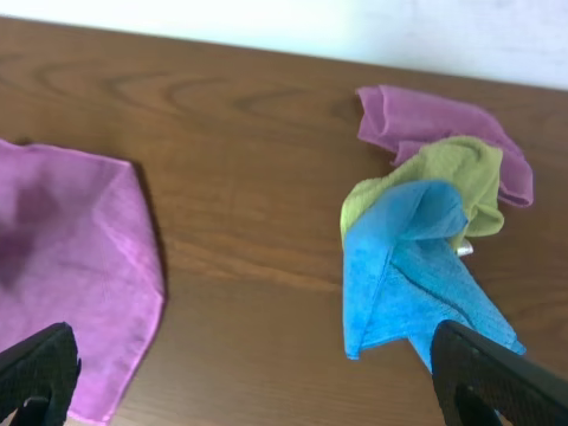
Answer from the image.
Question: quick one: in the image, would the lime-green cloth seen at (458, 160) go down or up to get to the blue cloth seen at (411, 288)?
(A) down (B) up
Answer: A

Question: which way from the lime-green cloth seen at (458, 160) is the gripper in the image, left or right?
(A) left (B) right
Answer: A

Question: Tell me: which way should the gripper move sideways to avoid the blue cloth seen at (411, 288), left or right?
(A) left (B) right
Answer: A

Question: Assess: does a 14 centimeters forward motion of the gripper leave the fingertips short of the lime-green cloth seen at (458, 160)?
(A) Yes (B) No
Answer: A

